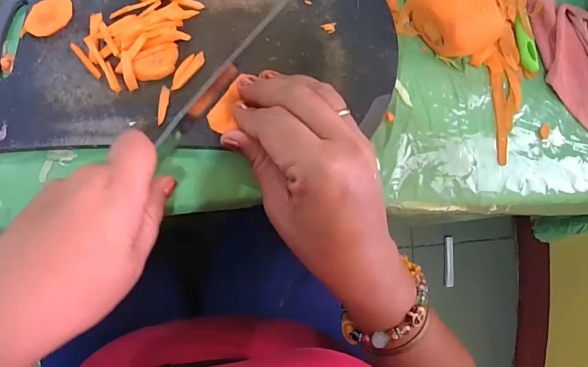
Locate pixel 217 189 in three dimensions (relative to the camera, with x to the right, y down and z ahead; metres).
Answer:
(-0.050, 0.004, 0.256)

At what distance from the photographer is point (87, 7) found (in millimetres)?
253

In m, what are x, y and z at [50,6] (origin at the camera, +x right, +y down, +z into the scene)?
(-0.175, -0.151, 0.244)

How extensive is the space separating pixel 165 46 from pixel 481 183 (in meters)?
0.26

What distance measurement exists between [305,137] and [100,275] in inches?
4.72

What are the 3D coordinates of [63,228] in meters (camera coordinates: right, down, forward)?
(-0.098, 0.017, 0.146)

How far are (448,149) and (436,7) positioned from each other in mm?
107

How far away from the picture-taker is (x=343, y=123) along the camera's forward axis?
0.21 metres

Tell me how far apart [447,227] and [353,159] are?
0.94m

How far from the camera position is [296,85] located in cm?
21.7

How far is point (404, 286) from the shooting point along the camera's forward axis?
0.26 metres

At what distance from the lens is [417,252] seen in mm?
1048

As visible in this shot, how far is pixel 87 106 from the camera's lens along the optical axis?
0.790 feet

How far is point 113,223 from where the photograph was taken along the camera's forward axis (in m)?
0.16

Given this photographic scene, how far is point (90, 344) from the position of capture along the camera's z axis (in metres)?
0.31

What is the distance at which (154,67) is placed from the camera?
248 millimetres
